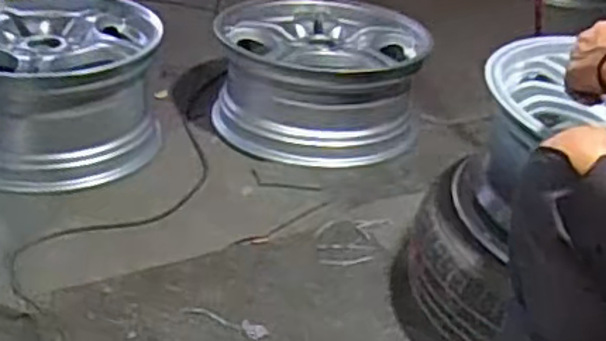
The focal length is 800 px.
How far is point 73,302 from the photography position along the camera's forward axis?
3.803ft

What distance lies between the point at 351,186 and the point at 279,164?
0.506 feet

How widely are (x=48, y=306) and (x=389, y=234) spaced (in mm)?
581

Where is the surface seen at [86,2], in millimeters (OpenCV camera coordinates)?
(-454, -354, 1656)

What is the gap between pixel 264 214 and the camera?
1402 mm

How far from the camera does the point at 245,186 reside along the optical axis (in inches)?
57.94

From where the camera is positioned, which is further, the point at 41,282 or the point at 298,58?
the point at 298,58

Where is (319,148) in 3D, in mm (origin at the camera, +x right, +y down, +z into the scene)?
(33, -45, 1631)

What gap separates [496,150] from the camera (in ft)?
3.789

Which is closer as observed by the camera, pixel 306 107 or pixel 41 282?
pixel 41 282

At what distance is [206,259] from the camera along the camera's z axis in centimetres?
128.1

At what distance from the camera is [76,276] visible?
4.002 feet

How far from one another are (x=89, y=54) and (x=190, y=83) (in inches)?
14.31

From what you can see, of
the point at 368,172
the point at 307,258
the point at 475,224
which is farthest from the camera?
the point at 368,172

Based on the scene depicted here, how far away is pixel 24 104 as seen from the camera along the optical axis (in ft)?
4.493

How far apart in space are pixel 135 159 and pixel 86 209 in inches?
6.12

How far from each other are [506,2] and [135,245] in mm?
1810

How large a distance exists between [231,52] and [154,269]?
532 millimetres

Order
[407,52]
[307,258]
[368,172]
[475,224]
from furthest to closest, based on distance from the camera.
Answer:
1. [407,52]
2. [368,172]
3. [307,258]
4. [475,224]

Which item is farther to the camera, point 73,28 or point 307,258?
point 73,28

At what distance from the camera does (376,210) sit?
4.714 feet

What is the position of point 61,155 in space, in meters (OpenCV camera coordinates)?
(-0.435, -0.027, 1.414)

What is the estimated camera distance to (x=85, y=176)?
142.7 cm
